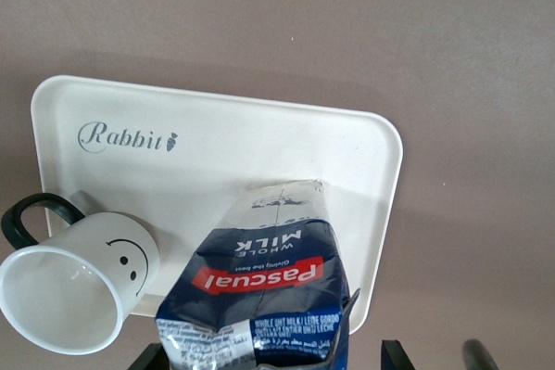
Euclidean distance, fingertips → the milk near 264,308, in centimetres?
About 4.7cm.

